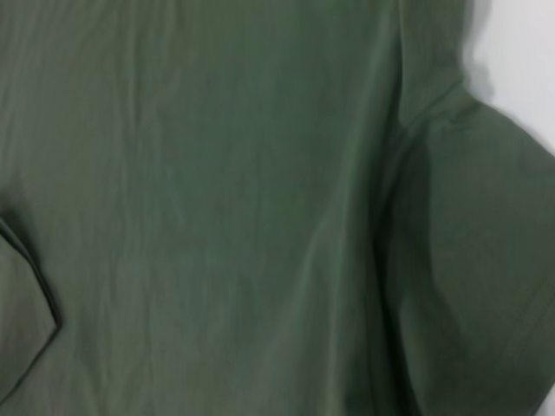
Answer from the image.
Quick one: depth of the spot at (319, 338)?
[A] 18 inches [B] 10 inches

[B]

Seen from the camera, which is farther off, the spot at (70, 296) or the shirt @ (218, 209)?
[A] the shirt @ (218, 209) [B] the spot at (70, 296)

[B]

what depth is the spot at (507, 166) at
[A] 4 inches [B] 8 inches

[B]

Of the spot at (368, 111) and the spot at (218, 189), which one is farther from the camera?
[A] the spot at (368, 111) [B] the spot at (218, 189)

[B]

The spot at (330, 43) is how far from the camera?
[A] 11 inches [B] 7 inches [C] 17 inches

[A]

Kindly provide the distance between the spot at (319, 338) and the spot at (218, 189).
[A] 7 inches [B] 4 inches

[B]

what depth is the spot at (294, 35) at
[A] 12 inches [B] 17 inches

[A]

